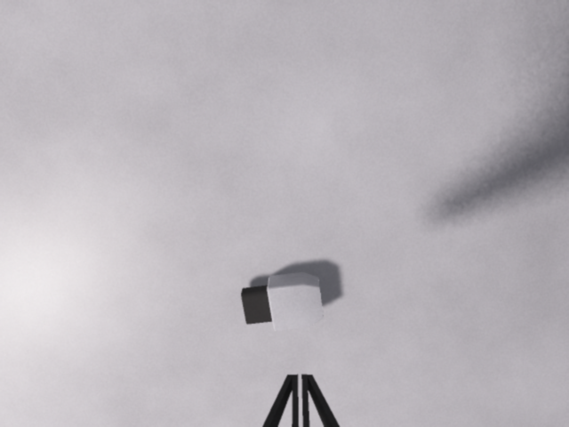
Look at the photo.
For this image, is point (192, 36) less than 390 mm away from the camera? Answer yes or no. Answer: Yes
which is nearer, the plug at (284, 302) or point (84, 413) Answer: That's the plug at (284, 302).
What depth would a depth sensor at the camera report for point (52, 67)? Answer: It's roughly 165 mm from the lens.
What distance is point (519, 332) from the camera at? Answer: Estimated at 188 mm.
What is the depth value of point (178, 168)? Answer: 174 mm, roughly.
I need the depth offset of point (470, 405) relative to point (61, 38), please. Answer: By about 37 mm.
